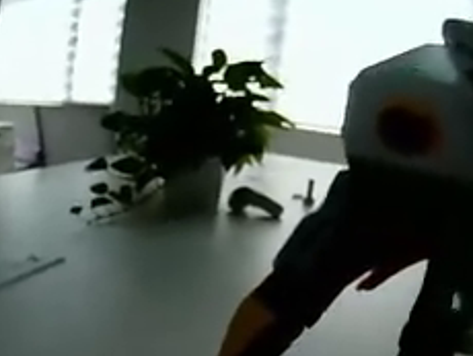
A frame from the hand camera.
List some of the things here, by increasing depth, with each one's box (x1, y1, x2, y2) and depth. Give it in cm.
1. green potted plant: [88, 49, 292, 214], 90.0 cm
2. black handheld tool: [228, 185, 284, 220], 98.3 cm

